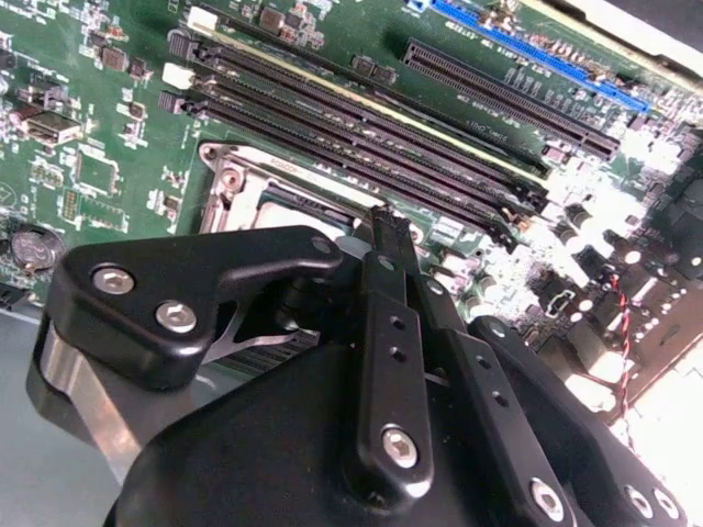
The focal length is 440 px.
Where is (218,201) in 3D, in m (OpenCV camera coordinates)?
(-0.057, -0.026, 0.187)

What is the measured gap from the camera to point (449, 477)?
7.0 cm

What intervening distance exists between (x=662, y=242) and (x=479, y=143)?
105 millimetres

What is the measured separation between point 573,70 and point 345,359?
5.31 inches

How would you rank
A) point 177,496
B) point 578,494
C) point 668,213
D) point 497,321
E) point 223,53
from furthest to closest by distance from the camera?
1. point 668,213
2. point 223,53
3. point 497,321
4. point 578,494
5. point 177,496

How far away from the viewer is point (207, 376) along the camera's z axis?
0.23 m

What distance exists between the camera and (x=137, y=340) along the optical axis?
0.215 ft

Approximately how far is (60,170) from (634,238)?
258 millimetres

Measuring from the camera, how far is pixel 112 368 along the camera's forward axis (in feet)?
0.23

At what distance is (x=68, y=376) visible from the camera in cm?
7.2

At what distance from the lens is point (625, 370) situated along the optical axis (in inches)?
7.58

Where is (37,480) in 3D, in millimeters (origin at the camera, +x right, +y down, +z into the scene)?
(-122, 86, 168)

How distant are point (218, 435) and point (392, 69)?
0.15m

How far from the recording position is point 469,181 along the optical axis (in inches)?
7.17

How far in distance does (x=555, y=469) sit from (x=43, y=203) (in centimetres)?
22.6

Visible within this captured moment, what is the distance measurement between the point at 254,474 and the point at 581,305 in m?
0.18

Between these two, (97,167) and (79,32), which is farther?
(97,167)

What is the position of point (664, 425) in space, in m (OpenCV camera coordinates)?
(0.162, 0.085, 0.222)

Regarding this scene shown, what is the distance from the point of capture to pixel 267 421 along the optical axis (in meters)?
0.07

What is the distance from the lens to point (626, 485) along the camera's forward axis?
80 millimetres

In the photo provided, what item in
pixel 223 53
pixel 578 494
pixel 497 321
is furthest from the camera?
pixel 223 53

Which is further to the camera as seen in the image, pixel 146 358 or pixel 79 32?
pixel 79 32
